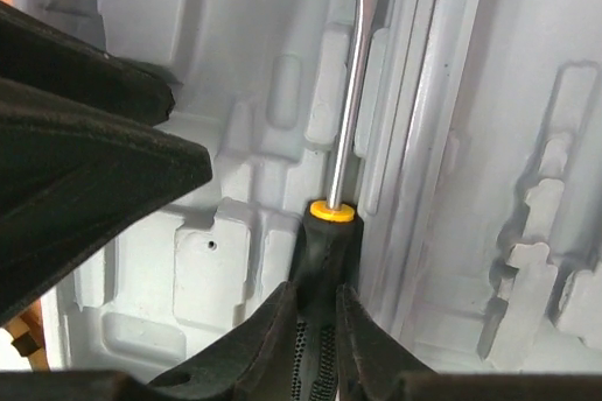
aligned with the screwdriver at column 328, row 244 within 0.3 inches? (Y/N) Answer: N.
